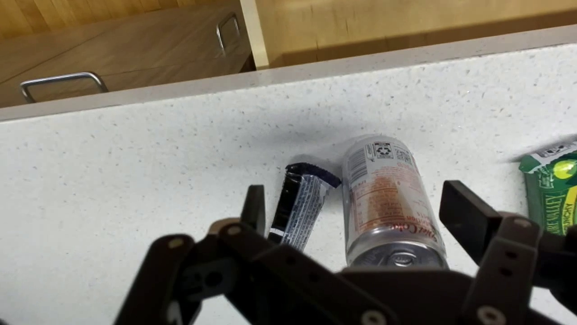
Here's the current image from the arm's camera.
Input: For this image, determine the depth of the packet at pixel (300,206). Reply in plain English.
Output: Roughly 27.7 cm.
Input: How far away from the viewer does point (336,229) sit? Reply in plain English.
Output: Its depth is about 31.9 cm.
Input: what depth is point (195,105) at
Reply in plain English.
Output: Roughly 25.2 cm.
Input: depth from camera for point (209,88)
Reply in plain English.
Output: Roughly 25.7 cm from the viewpoint.
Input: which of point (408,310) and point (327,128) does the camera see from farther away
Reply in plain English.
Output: The farther one is point (327,128).
